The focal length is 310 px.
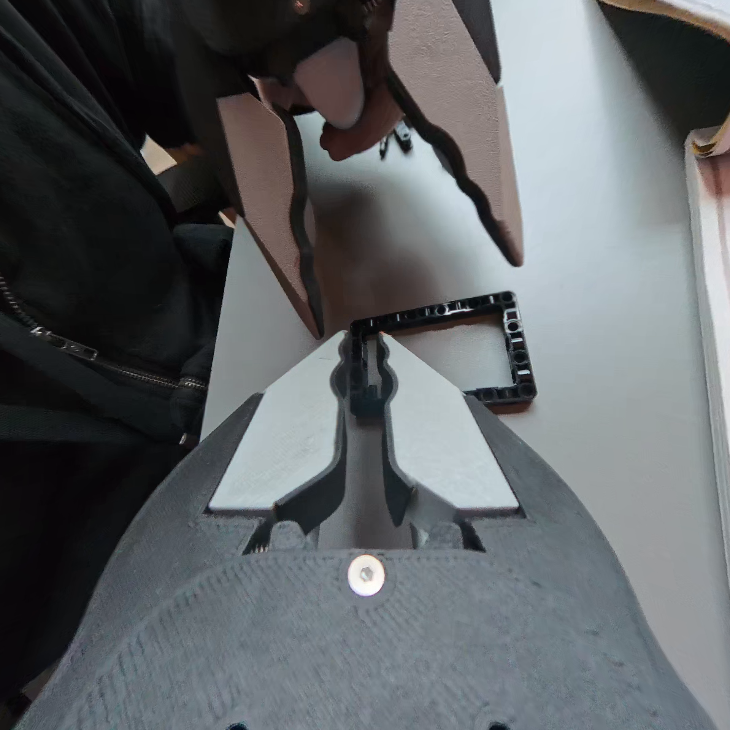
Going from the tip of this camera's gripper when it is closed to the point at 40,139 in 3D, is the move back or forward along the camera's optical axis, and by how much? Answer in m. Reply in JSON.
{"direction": "forward", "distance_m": 0.019}

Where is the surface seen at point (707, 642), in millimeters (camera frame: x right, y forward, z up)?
(110, 99, -89)

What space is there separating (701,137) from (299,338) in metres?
0.23

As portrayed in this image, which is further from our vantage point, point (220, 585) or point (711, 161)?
point (711, 161)

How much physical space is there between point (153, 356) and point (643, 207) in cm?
30.7

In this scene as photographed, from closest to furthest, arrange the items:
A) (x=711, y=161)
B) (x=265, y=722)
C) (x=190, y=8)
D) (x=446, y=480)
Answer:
(x=265, y=722)
(x=446, y=480)
(x=190, y=8)
(x=711, y=161)

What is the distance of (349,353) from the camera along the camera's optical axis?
13.2 cm

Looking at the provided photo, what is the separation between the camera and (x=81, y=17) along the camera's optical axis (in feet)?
0.70

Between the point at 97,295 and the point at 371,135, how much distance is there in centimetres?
19.5

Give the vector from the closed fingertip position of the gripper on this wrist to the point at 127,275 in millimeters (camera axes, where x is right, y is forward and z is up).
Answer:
(-164, 59, 48)

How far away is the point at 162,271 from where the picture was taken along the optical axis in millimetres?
231

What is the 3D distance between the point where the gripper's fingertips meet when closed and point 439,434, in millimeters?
81

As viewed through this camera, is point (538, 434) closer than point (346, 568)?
No

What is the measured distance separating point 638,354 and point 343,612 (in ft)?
0.50

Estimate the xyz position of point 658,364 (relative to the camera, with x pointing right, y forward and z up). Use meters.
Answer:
(0.122, 0.127, 0.000)

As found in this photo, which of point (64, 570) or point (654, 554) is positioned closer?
point (654, 554)

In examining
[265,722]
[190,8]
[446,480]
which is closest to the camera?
[265,722]

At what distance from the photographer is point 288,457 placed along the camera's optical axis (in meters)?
0.07

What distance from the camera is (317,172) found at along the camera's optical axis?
246 millimetres

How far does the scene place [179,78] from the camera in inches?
4.53

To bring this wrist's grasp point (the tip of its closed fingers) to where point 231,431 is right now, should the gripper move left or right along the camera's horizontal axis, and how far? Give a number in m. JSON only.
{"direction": "left", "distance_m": 0.035}

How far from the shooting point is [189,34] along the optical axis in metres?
0.11

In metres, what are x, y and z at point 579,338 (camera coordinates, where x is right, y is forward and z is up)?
(0.099, 0.141, 0.012)

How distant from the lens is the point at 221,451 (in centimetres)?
7.6

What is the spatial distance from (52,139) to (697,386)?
345 millimetres

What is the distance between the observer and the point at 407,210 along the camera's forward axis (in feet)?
0.66

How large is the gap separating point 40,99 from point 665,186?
33.8cm
